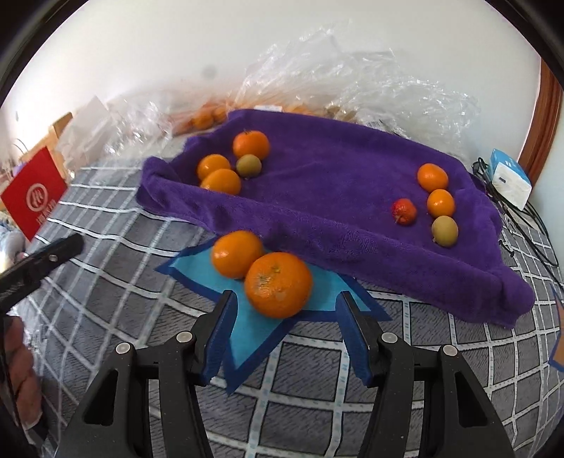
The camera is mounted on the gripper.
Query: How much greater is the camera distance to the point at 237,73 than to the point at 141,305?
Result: 0.215 m farther.
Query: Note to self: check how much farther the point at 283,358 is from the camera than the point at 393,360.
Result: The point at 283,358 sits 0.054 m further back.
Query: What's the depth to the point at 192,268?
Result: That's 0.153 m.
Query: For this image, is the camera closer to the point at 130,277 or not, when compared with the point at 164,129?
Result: yep
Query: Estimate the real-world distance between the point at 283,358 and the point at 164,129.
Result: Estimated: 0.345 m.
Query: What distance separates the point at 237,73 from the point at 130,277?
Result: It's about 0.427 m.
